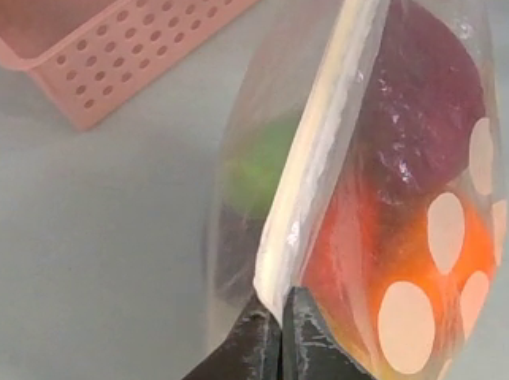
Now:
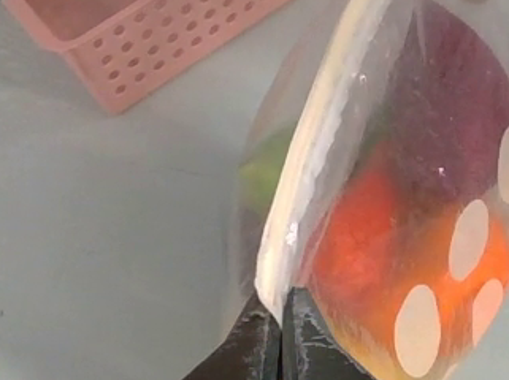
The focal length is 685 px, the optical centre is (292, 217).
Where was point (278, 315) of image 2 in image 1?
on the gripper
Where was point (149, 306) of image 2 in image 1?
[131, 319]
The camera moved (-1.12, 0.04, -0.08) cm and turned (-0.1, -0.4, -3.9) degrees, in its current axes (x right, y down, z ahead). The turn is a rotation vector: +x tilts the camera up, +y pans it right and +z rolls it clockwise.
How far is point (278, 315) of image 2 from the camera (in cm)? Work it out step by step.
Match in image 1: it moves with the camera, so can't triangulate
Depth ≈ 12.7 cm
